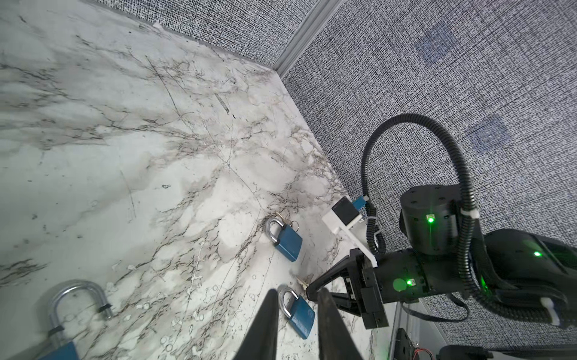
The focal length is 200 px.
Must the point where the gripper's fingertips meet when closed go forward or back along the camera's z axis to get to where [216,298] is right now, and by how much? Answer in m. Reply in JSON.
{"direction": "forward", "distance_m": 0.131}

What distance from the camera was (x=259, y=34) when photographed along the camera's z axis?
1.784 ft

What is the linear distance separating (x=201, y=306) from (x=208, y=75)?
37.8 cm

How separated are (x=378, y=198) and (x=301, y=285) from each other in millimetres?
402

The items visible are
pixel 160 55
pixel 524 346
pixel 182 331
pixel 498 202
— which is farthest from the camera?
pixel 524 346

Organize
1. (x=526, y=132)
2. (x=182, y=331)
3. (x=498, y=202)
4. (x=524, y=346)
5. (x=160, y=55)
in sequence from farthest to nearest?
1. (x=524, y=346)
2. (x=498, y=202)
3. (x=526, y=132)
4. (x=160, y=55)
5. (x=182, y=331)

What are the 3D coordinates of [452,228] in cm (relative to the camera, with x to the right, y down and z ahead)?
(16.3, 4.3, 21.2)

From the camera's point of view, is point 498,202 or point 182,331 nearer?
point 182,331

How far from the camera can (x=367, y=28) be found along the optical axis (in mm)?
543

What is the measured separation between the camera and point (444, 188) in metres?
0.239

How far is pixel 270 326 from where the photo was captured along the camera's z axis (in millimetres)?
69

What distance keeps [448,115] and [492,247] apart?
1.247 feet

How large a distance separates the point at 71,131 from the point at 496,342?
0.953 meters

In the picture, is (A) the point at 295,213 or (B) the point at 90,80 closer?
(B) the point at 90,80

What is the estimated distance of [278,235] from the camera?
0.329m

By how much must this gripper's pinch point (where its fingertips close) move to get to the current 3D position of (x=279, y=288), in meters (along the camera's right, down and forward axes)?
(-0.025, 0.088, 0.194)

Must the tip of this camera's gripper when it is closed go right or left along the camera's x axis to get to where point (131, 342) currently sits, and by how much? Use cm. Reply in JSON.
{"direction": "left", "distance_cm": 13.7}

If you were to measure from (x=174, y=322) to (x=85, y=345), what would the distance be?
0.193 ft

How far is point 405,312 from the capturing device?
0.502 meters

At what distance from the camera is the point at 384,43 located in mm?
531

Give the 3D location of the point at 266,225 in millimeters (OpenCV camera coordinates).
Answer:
(-47, 60, 315)

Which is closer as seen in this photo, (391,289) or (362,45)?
(391,289)

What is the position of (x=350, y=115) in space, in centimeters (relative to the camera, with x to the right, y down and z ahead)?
(16.2, -19.7, 61.1)

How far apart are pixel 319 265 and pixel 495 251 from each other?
24.1 centimetres

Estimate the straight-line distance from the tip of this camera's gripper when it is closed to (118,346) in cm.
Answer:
17.2

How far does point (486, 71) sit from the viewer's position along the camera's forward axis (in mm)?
445

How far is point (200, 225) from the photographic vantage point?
0.250 meters
